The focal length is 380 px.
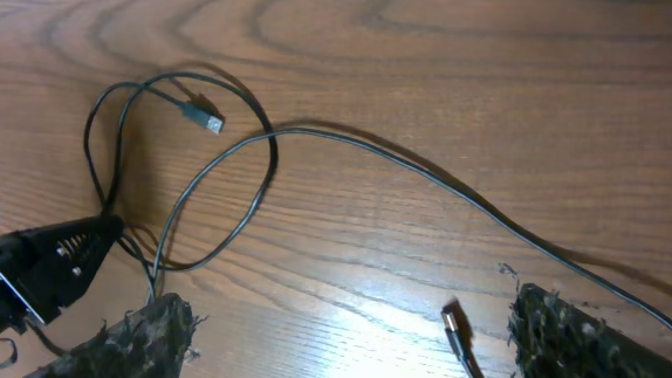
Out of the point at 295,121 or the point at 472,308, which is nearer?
the point at 472,308

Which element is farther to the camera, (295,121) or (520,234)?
(295,121)

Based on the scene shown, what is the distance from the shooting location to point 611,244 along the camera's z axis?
0.23 metres

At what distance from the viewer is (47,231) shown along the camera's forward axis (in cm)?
31.8

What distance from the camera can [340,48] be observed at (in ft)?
0.98

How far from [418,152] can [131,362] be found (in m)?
0.23

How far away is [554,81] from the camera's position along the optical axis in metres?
0.24

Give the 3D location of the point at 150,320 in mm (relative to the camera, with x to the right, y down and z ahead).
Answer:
(-40, 28, 82)

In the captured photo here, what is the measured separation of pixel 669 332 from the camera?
0.22 m

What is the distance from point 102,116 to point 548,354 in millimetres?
457

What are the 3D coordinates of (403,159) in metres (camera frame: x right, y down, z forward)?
(0.050, -0.022, 0.282)

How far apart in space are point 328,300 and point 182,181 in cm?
18.2

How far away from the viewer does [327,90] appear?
1.000ft

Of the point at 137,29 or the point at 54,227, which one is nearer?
the point at 54,227

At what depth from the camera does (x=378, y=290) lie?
295mm

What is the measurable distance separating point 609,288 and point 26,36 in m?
0.63

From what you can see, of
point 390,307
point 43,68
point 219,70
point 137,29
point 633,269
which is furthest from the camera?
point 43,68

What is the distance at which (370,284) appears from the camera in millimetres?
298

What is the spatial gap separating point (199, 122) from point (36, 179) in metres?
0.26

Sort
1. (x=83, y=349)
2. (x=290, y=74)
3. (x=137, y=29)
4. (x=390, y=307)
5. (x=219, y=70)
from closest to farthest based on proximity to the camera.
(x=83, y=349), (x=390, y=307), (x=290, y=74), (x=219, y=70), (x=137, y=29)

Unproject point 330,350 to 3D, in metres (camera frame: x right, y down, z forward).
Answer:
(-0.004, 0.134, 0.314)

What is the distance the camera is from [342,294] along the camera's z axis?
1.008 feet

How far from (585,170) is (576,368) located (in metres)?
0.21
